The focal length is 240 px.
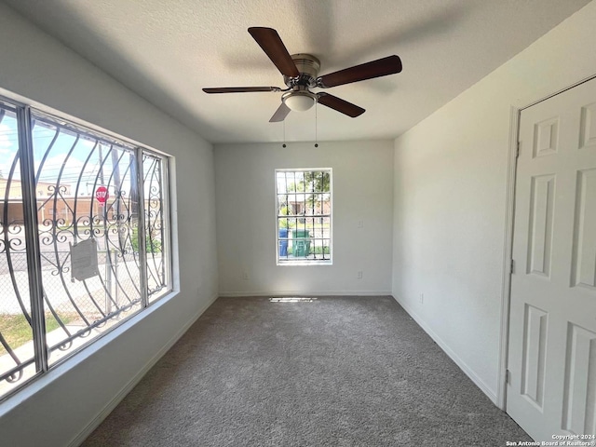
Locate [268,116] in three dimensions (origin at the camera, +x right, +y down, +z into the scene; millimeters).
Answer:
(-317, -1151, 2631)

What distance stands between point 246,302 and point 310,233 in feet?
4.83

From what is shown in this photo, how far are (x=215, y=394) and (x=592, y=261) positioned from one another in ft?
8.09

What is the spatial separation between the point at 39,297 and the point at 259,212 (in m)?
2.69

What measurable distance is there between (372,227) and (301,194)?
1.26 m

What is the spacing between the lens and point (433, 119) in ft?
8.48

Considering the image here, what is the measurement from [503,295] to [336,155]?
2.70m

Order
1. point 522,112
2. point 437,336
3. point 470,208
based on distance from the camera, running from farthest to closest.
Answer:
point 437,336 > point 470,208 > point 522,112

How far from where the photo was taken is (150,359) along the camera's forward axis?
222cm

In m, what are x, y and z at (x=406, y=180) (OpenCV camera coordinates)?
(1.47, -0.58, 3.29)

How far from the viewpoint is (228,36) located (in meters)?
1.40

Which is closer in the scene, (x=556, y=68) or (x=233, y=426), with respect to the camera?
(x=556, y=68)

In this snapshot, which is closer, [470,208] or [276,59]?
[276,59]

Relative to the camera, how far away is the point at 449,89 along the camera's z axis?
6.72ft

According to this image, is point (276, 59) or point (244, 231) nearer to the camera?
point (276, 59)

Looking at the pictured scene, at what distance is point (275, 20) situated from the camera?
131cm

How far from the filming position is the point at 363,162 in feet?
12.3

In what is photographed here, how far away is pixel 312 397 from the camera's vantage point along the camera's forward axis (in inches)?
72.4

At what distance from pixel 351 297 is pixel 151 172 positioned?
3172 millimetres

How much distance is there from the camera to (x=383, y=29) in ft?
4.43

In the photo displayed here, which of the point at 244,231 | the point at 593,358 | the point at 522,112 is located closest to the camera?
the point at 593,358

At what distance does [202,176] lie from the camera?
3410mm

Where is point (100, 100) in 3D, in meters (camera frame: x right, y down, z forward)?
(-1.40, -0.87, 1.72)
